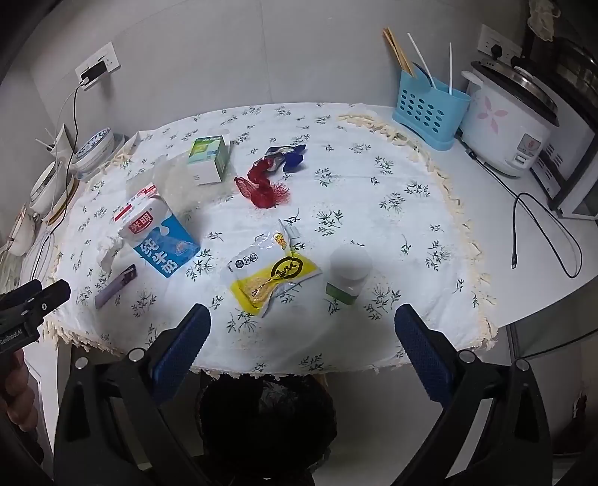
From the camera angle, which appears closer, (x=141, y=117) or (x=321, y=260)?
(x=321, y=260)

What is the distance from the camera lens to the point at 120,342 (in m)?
0.224

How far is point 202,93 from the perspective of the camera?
1.461 feet

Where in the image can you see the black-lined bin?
(267, 418)

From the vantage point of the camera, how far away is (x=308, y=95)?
47.9 cm

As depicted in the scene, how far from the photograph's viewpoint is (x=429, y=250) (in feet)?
0.923

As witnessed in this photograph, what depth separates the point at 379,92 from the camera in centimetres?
46.2

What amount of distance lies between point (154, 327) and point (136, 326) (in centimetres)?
3.6

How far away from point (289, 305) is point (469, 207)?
0.337 meters

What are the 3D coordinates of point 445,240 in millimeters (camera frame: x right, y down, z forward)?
(203, -5, 288)

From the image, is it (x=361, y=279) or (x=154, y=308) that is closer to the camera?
(x=361, y=279)

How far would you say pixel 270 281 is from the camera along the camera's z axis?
25.7 cm

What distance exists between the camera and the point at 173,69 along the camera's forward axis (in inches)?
14.45

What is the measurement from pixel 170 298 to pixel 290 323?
161mm

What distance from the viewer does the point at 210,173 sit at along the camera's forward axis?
328 mm

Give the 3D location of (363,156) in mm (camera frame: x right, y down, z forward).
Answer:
(104, -156, 380)

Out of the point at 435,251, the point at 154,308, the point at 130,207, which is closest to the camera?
the point at 130,207

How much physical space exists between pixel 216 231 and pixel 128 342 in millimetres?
209
